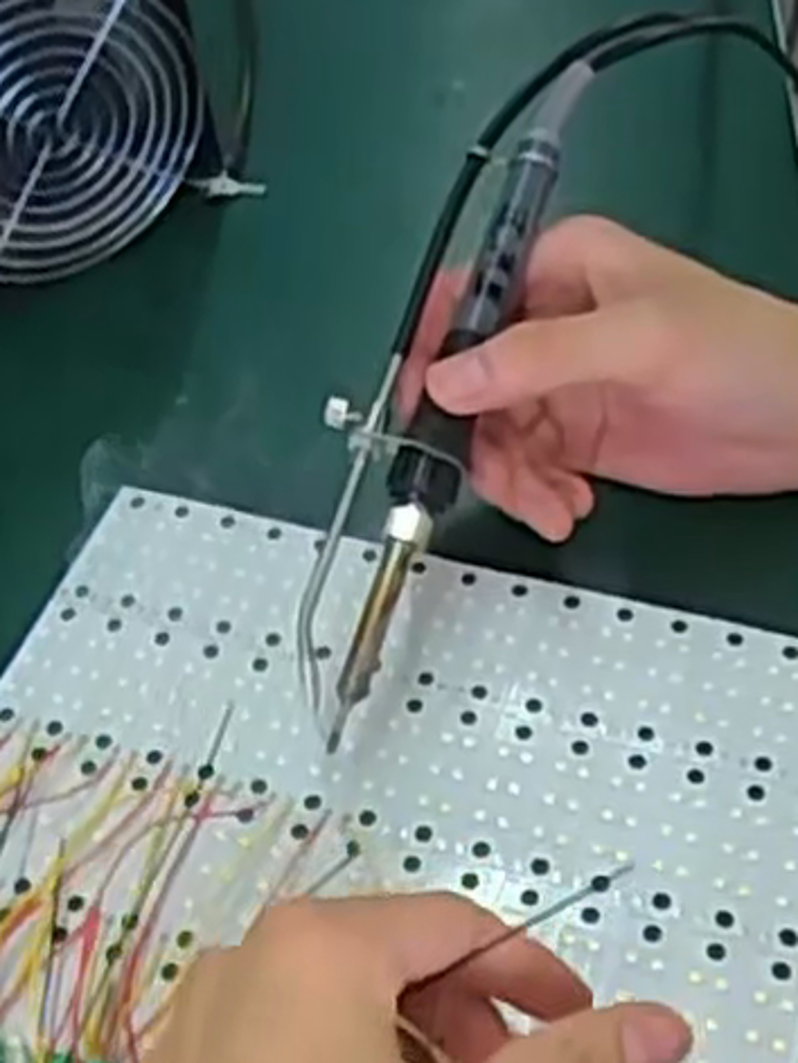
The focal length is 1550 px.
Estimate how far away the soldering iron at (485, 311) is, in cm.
43.9
